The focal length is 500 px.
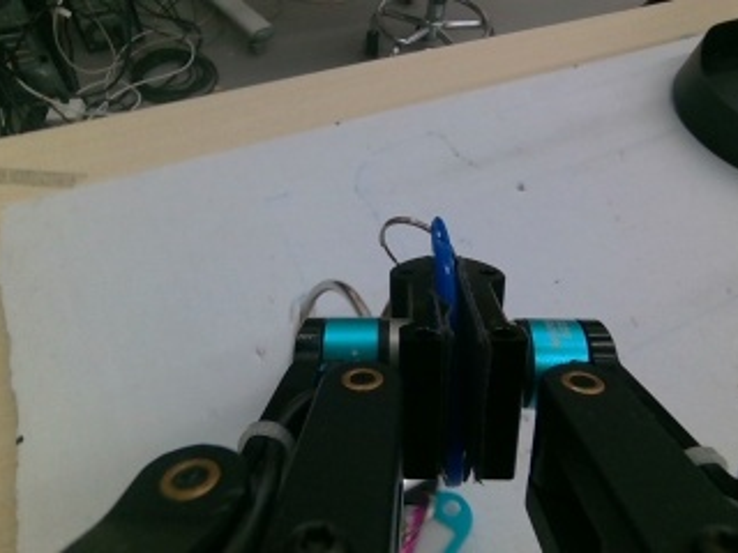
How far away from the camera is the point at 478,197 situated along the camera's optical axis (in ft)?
0.97

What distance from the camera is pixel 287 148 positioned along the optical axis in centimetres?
30.9

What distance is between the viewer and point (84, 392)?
21.8 cm

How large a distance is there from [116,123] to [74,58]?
1.28 meters

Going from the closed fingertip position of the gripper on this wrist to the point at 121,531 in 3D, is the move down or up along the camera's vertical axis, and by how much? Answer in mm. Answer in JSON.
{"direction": "down", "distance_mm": 18}

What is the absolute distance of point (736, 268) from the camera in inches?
10.77

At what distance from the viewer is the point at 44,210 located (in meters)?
0.27

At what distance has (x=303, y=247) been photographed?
26.7cm

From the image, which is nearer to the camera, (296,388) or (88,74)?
(296,388)

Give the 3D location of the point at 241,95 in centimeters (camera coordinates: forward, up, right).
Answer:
(36.3, 13.0, -9.1)

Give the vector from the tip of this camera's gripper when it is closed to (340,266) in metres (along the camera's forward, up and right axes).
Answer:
(0.149, 0.013, -0.030)

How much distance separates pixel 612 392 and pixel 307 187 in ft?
0.80

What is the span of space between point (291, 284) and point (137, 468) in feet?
0.34

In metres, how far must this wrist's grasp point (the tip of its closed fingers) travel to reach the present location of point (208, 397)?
0.14

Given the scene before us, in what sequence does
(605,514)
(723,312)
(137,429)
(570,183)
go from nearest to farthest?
(605,514) → (137,429) → (723,312) → (570,183)

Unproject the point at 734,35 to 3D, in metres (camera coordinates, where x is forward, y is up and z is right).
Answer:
(0.378, 0.191, 0.289)

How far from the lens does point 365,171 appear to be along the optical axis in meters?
0.30

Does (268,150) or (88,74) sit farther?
(88,74)

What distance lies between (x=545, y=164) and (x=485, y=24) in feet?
4.19

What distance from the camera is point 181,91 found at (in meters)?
1.31

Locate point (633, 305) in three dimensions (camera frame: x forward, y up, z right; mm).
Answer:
(256, -15, 139)

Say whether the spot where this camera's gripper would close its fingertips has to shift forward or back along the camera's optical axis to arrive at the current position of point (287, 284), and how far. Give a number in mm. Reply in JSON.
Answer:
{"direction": "forward", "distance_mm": 141}

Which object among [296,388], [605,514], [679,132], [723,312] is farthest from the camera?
[679,132]

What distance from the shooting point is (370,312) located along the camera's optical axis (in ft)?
0.81

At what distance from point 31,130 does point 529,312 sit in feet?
4.28

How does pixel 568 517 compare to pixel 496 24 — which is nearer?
pixel 568 517

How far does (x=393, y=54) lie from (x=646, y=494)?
140.2 cm
